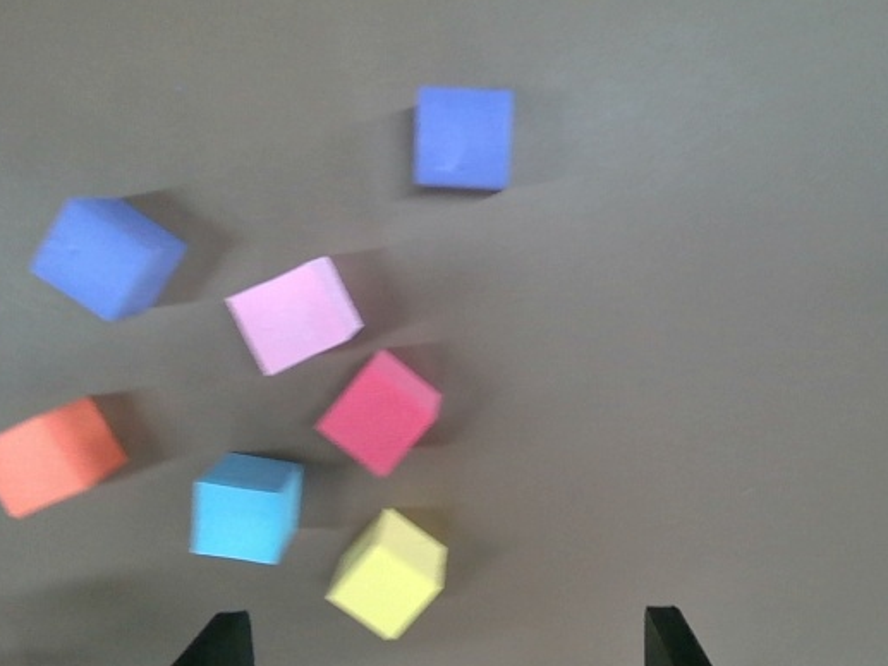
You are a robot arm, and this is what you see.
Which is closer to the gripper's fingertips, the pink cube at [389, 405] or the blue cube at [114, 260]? The pink cube.
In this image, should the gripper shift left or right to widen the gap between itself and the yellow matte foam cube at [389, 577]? Right.
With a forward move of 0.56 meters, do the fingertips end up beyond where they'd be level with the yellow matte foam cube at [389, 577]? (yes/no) Yes.
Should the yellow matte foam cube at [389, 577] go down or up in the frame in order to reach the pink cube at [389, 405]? Up.
